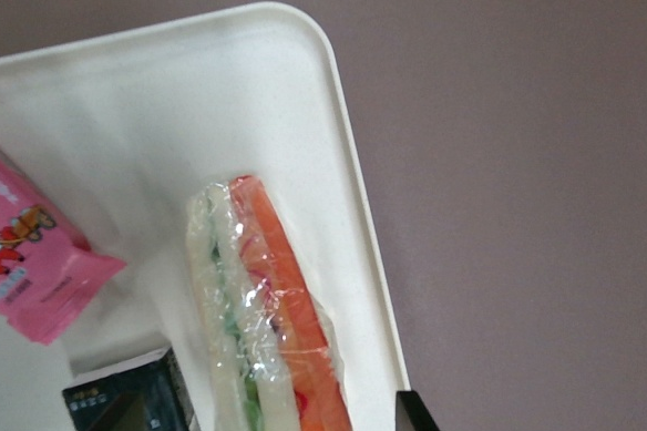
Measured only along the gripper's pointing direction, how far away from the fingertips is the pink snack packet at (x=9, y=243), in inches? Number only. 1.7
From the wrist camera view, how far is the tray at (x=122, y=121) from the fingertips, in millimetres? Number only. 165
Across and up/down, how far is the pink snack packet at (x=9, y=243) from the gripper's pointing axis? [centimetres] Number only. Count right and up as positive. [-12.2, 5.1]
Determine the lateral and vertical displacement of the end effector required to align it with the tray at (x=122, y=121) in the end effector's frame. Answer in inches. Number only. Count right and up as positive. [-3.4, 4.4]
